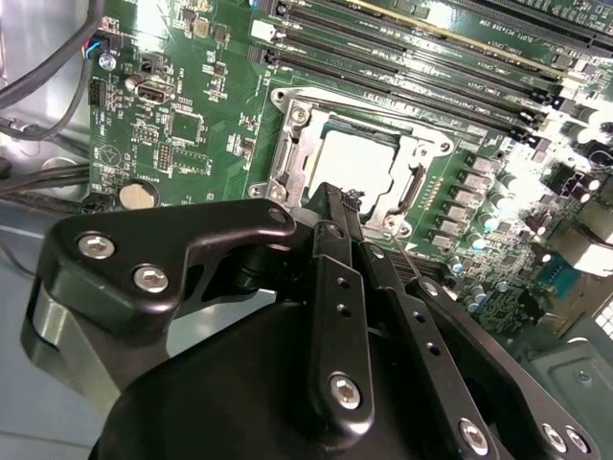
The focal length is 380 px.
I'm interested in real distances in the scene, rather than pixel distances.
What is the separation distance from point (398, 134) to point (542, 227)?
4.12 inches

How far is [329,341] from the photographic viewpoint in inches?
2.91

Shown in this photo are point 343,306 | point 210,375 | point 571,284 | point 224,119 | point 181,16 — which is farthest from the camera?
point 571,284

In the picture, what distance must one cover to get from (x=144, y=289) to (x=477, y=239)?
20.9 centimetres

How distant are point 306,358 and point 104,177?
0.199 metres

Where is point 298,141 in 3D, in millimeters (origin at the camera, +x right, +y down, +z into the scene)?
(-4, -47, 205)

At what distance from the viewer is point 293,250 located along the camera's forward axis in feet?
0.363

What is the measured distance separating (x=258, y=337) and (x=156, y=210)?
0.038 metres

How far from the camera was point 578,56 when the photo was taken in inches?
7.23

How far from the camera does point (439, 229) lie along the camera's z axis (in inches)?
9.00

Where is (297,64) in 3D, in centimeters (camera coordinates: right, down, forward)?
(-0.4, -8.0, 18.6)

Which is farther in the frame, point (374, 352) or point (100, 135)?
point (100, 135)

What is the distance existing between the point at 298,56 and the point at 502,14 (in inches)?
3.77

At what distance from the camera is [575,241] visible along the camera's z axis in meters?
0.217

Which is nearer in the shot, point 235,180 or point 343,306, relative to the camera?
point 343,306

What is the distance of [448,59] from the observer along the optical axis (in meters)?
0.184

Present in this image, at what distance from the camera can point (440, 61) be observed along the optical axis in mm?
185

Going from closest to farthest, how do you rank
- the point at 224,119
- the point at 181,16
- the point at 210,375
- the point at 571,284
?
the point at 210,375 < the point at 181,16 < the point at 224,119 < the point at 571,284

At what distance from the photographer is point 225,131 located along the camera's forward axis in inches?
8.13

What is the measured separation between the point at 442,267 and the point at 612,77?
134 millimetres

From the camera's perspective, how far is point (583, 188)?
0.211 m

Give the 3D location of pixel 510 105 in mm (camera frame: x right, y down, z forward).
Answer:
(106, -63, 194)

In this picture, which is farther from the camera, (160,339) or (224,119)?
(224,119)
